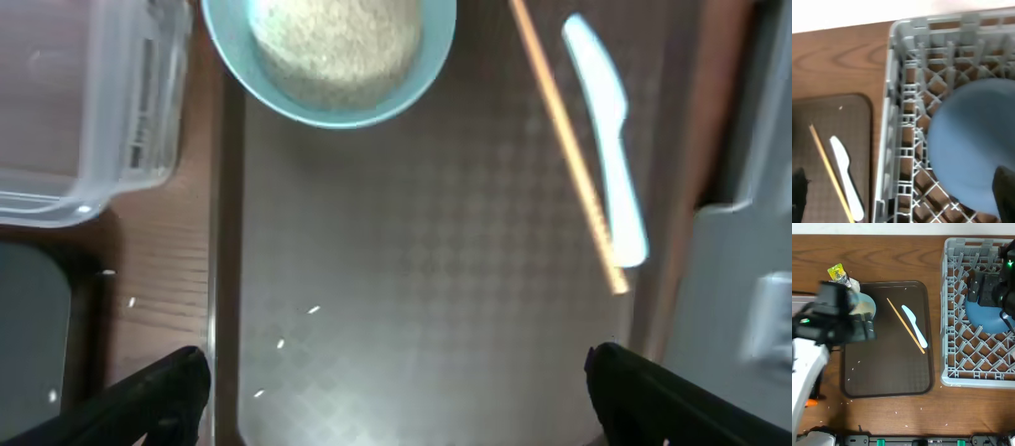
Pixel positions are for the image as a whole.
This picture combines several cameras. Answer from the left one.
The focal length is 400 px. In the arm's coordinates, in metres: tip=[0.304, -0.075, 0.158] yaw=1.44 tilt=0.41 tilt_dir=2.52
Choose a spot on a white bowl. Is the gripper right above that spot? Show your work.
White bowl: pixel (329, 50)
Going straight down, the gripper lands at: (344, 254)
Offset right in the picture ~ -0.009 m
Offset up in the picture ~ 0.118 m
Picture right, in the arm's axes = (cos(yaw), sin(yaw)) = (cos(1.44), sin(1.44)) = (0.130, 0.991)
Picture up, in the arm's axes = (-sin(yaw), cos(yaw)) = (-0.991, 0.130)
Move = offset right * picture right + offset up * picture up = -0.009 * (0.130, 0.991) + 0.118 * (-0.991, 0.130) = (-0.118, 0.006) m
New position = tip + move = (0.304, -0.075) + (-0.118, 0.006) = (0.186, -0.069) m
Length of the move = sqrt((-0.118)**2 + 0.006**2) = 0.118 m
Lined up (within 0.02 m)? 0.118 >= 0.02, so no
